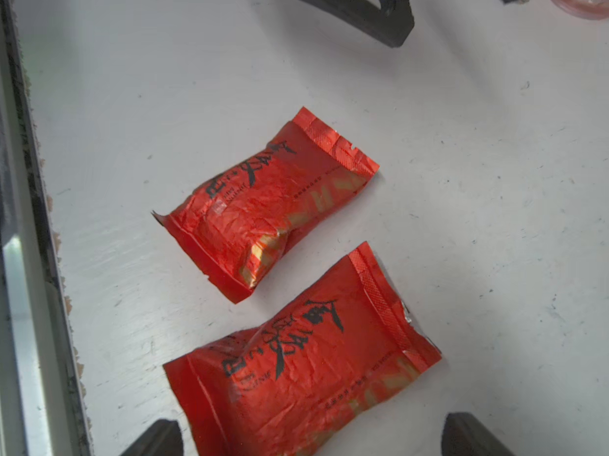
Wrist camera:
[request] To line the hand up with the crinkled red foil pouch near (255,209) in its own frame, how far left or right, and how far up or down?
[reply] left by 1.4 cm, then up by 3.5 cm
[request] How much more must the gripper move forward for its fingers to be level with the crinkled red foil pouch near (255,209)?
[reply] 7.0 cm
